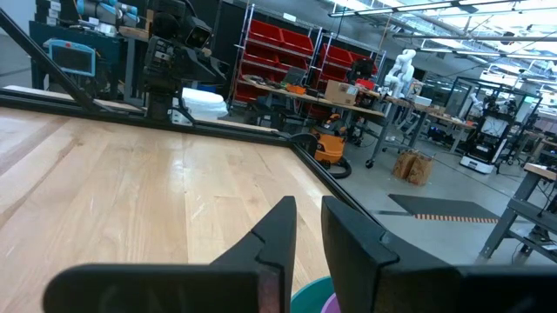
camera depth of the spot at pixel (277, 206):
4 in
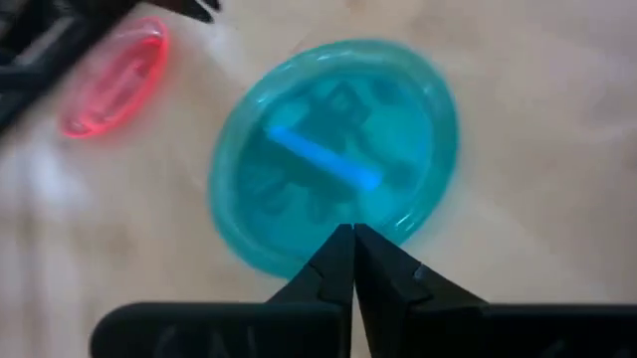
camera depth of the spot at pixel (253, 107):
9 in
